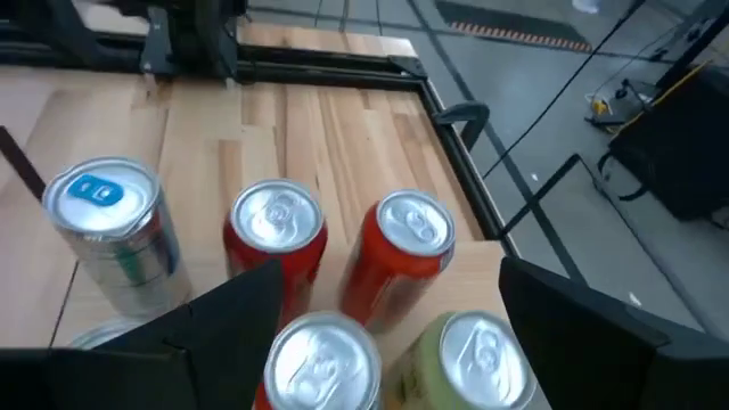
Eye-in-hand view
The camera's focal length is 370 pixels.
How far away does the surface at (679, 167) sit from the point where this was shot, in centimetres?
About 187.1 cm.
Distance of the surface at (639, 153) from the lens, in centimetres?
About 199.9 cm.
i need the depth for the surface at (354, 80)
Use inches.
About 24.0 in.
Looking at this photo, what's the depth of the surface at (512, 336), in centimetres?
About 20.3 cm.
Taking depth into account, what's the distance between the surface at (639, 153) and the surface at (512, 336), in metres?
About 2.327 m.
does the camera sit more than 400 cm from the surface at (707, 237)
No.
